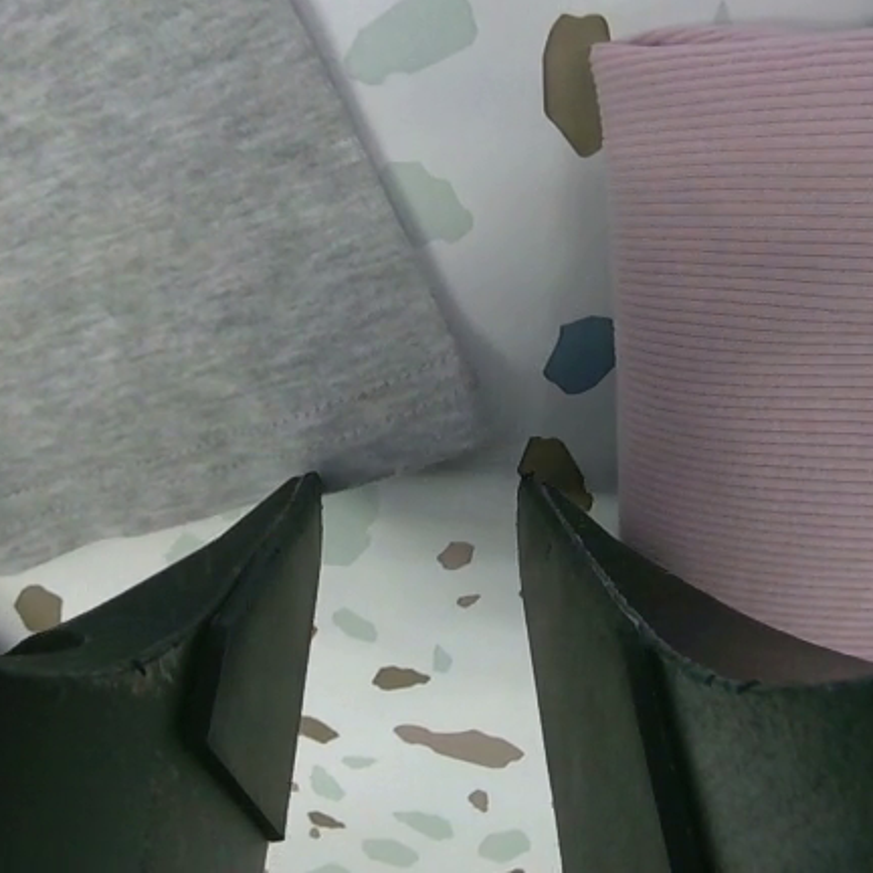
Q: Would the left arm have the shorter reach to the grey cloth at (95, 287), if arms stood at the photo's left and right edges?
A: Yes
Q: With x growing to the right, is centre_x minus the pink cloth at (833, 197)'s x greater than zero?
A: No
